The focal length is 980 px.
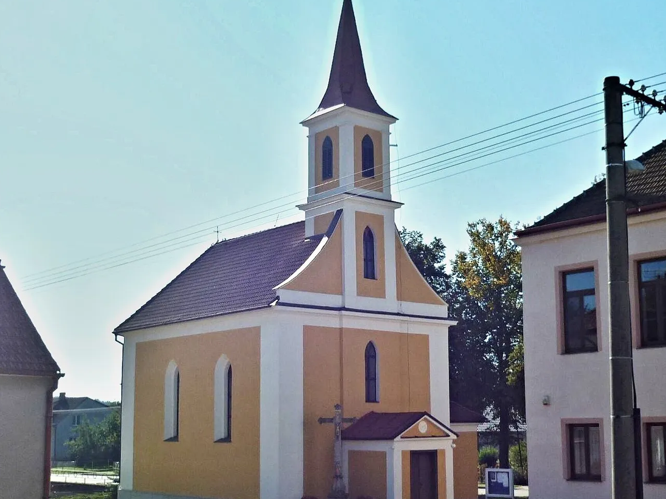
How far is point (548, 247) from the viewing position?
75.3 feet

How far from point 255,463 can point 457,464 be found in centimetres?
752

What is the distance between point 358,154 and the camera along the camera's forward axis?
3594 cm

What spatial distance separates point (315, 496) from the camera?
32.1 meters

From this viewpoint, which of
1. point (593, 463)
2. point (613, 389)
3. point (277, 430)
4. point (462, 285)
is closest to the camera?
point (613, 389)

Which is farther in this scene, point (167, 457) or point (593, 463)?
point (167, 457)

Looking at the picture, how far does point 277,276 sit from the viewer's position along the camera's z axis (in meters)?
34.7

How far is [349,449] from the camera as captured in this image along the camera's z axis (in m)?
32.6

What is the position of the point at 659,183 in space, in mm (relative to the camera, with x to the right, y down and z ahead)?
(7248, -1474, 21717)

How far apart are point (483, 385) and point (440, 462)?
16647 mm

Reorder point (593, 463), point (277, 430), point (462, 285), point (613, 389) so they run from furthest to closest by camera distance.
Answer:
point (462, 285)
point (277, 430)
point (593, 463)
point (613, 389)

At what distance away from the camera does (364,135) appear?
36.3m

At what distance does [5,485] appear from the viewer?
24.9 m

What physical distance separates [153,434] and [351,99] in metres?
14.9

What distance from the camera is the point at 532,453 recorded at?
22712 millimetres

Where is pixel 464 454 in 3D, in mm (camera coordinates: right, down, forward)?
(4736, 7400, 35690)

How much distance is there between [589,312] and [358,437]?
12.2 metres

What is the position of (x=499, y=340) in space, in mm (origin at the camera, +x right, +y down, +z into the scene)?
(8343, 4550, 49411)

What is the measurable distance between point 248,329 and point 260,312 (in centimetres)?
112

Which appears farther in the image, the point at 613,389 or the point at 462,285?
the point at 462,285

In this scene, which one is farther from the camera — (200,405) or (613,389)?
(200,405)

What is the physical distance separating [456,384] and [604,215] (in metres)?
27.8

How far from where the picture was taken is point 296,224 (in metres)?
37.7
